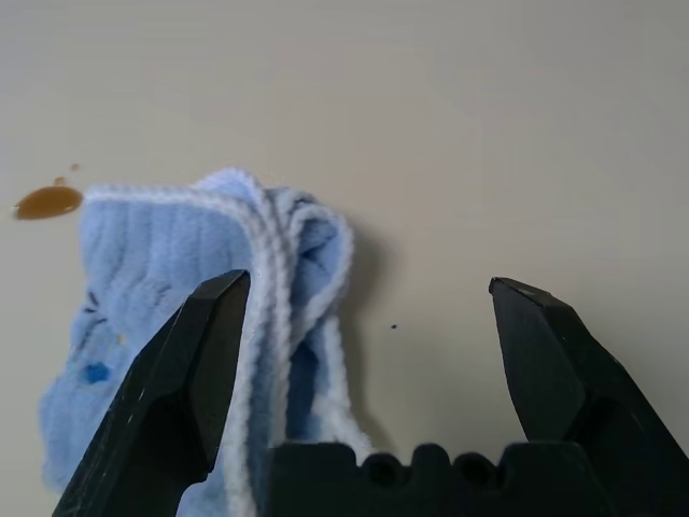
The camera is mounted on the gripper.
What's the depth of point column 323, row 388 in this frame? Use centimeters. Reply in plain English.
The distance between the lens and point column 323, row 388 is 17.5 centimeters.

Distance of point column 323, row 388 relative to point column 141, row 206? Use centimeters. Reply in plain English.
The vector from point column 141, row 206 to point column 323, row 388 has a length of 11.3 centimeters.

Point column 141, row 206 or point column 255, row 382, which one's closer? Reply in plain English.
In the depth comparison of point column 255, row 382 and point column 141, row 206, the closer one is point column 255, row 382.

If you stretched a string from point column 310, row 306 straight to point column 535, row 404, how long would it be? Use centimeters. Reply in plain English.
Straight-line distance, point column 310, row 306 to point column 535, row 404: 10.0 centimeters.

